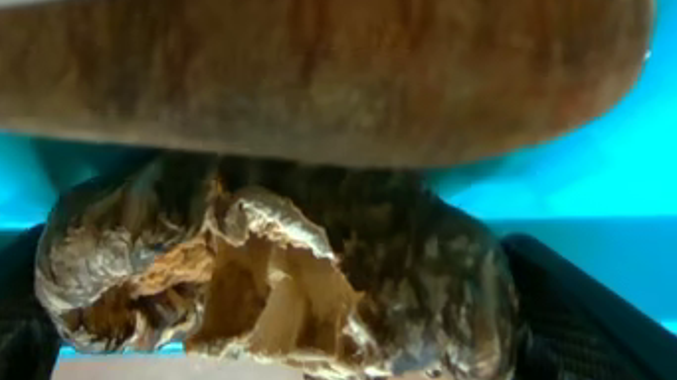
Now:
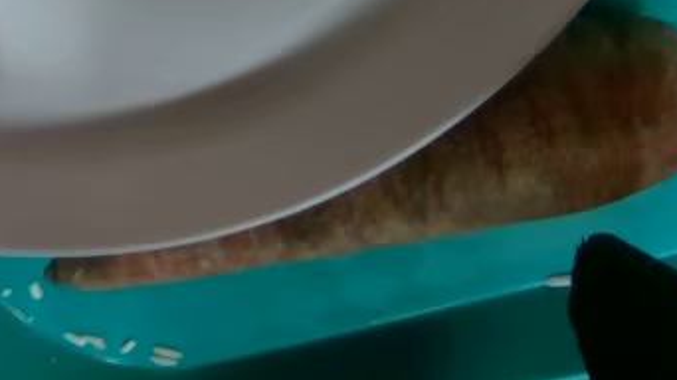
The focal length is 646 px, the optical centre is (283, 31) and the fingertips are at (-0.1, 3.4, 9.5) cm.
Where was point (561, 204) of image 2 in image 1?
[374, 148]
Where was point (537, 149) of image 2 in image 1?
[389, 44]
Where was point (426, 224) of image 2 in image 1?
[126, 117]
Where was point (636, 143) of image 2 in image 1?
[540, 84]
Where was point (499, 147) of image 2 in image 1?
[324, 23]
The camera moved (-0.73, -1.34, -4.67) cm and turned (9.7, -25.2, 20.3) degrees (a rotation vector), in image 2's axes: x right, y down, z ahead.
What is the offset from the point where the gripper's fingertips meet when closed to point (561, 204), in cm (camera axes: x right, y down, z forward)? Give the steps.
Same point in image 1: (374, 148)
Lens distortion: small
With the camera's turn undone = (374, 148) rotated by (-9.7, 25.2, -20.3) degrees = (784, 193)
Shift in x = 784 − 561 = 223 px
Pixels from centre = 784 − 283 = 501 px
Depth = (focal length × move right − pixels from centre × move ahead) / shift = (646 × (-0.73) − 501 × (-4.67)) / 223 = (-471.58 − (-2339.67)) / 223 = 1868.09 / 223 = 8.4 cm
Right of the camera = (x − centre x) × depth / focal length = (561 − 283) × 8.4 / 646 = 3.6 cm
Down from the camera = (y − centre y) × depth / focal length = (204 − 31) × 8.4 / 646 = 2.2 cm
Offset = (right, down, depth) − fingertips = (3.6, 2.2, 8.4) − (-0.1, 3.4, 9.5) = (3.7, -1.2, -1.1) cm
Between the fingers? maybe
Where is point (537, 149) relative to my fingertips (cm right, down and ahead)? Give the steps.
Same point in image 1: (389, 44)
Lens distortion: small
With the camera's turn undone = (389, 44) rotated by (-9.7, 25.2, -20.3) degrees = (744, 64)
Shift in x = 744 − 537 = 207 px
Pixels from centre = 744 − 283 = 461 px
Depth = (focal length × move right − pixels from centre × move ahead) / shift = (646 × (-0.73) − 461 × (-4.67)) / 207 = (-471.58 − (-2152.87)) / 207 = 1681.29 / 207 = 8.1 cm
Right of the camera = (x − centre x) × depth / focal length = (537 − 283) × 8.1 / 646 = 3.2 cm
Down from the camera = (y − centre y) × depth / focal length = (149 − 31) × 8.1 / 646 = 1.5 cm
Offset = (right, down, depth) − fingertips = (3.2, 1.5, 8.1) − (-0.1, 3.4, 9.5) = (3.3, -1.9, -1.4) cm
Between the fingers? no
